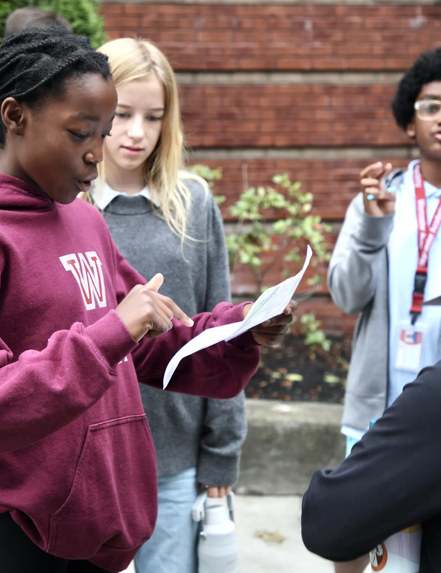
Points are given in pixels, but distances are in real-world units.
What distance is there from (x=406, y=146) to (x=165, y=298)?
454 centimetres

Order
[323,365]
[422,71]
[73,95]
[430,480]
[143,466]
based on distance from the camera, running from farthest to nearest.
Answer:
[323,365]
[422,71]
[143,466]
[73,95]
[430,480]

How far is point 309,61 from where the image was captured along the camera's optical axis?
17.3ft

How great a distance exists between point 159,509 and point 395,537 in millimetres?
1051

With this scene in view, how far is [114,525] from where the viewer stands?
57.6 inches

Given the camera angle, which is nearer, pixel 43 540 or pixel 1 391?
pixel 1 391

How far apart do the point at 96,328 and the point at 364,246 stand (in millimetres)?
1365

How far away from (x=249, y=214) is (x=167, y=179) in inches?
104

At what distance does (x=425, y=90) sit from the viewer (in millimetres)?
2639

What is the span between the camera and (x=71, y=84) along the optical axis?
1.36 m

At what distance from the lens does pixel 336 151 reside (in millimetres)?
5457

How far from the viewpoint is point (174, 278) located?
2.14 m

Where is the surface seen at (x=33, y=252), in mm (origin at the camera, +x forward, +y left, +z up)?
(1375, 373, 68)

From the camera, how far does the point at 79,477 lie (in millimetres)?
1405

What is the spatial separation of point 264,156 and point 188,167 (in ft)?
2.96

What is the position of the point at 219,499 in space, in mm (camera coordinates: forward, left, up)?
(2188, 3, -674)

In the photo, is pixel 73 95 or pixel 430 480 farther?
pixel 73 95

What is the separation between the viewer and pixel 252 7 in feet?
17.1

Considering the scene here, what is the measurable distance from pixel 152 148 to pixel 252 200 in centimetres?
274

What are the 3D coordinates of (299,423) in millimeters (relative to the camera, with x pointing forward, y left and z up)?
(4020, -459, -800)

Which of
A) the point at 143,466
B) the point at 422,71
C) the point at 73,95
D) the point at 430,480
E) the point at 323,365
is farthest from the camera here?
the point at 323,365

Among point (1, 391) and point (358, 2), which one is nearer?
point (1, 391)

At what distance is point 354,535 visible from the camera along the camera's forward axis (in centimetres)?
118
